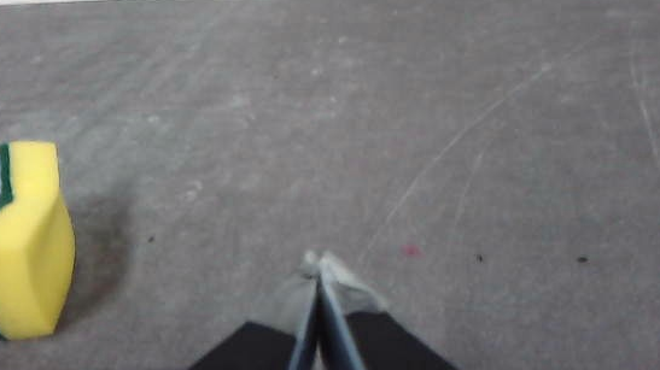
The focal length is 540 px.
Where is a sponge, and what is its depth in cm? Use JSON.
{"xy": [16, 254], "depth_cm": 24.9}
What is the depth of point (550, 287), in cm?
27.7
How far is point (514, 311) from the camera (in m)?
0.267
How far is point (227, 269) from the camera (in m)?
0.310
